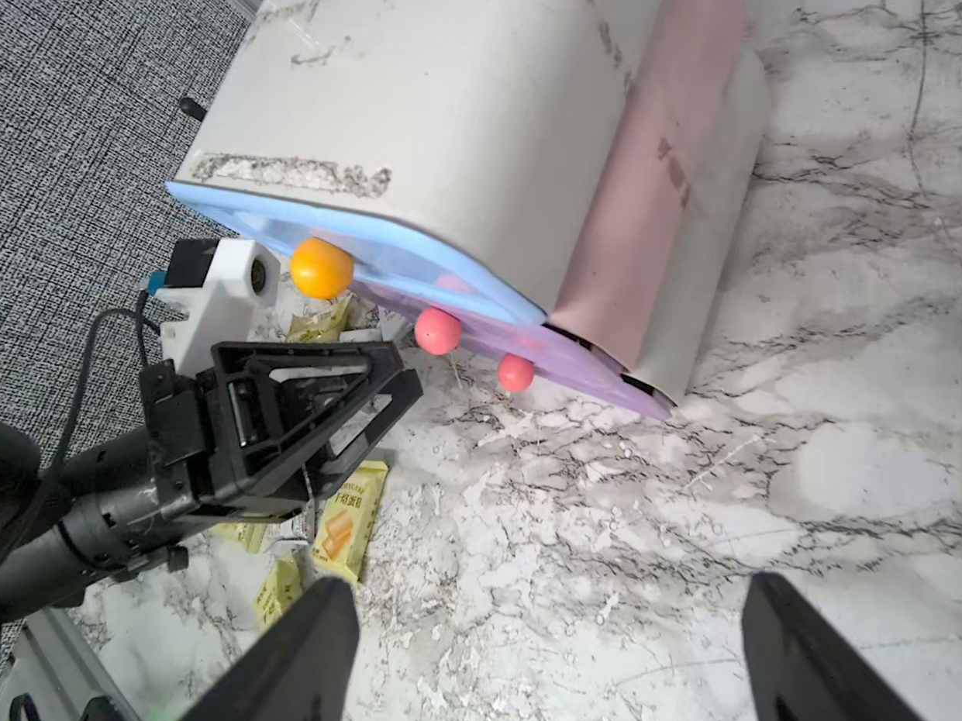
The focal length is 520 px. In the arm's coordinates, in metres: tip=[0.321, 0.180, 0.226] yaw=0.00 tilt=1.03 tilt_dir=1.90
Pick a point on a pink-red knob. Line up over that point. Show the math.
Pink-red knob: at (439, 329)
Going straight down, the gripper lands at: (754, 610)
Gap right in the image: about -0.107 m
Gap up in the image: about 0.113 m
Image right, in the arm's axes = (cos(yaw), sin(yaw)) = (cos(0.00), sin(0.00)) = (1.000, 0.000)
Image up, in the arm's axes = (-sin(yaw), cos(yaw)) = (0.000, 1.000)
Move = gap right * image right + gap up * image up = -0.107 * (1.000, 0.000) + 0.113 * (0.000, 1.000) = (-0.107, 0.113) m
Goal = tip + move = (0.321, 0.180) + (-0.107, 0.113) = (0.214, 0.293) m
Length of the move = sqrt((-0.107)^2 + 0.113^2) = 0.156 m
Lined up to begin with (within 0.02 m)? 0.156 >= 0.02, so no
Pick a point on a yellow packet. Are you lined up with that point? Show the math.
Yellow packet: at (346, 523)
Going straight down, the gripper lands at: (754, 610)
Gap right in the image: about -0.287 m
Gap up in the image: about 0.052 m
Image right, in the arm's axes = (cos(yaw), sin(yaw)) = (cos(0.00), sin(0.00)) = (1.000, 0.000)
Image up, in the arm's axes = (-sin(yaw), cos(yaw)) = (0.000, 1.000)
Move = gap right * image right + gap up * image up = -0.287 * (1.000, 0.000) + 0.052 * (0.000, 1.000) = (-0.287, 0.052) m
Goal = tip + move = (0.321, 0.180) + (-0.287, 0.052) = (0.034, 0.232) m
Length of the move = sqrt((-0.287)^2 + 0.052^2) = 0.292 m
Lined up (within 0.02 m)? 0.292 >= 0.02, so no
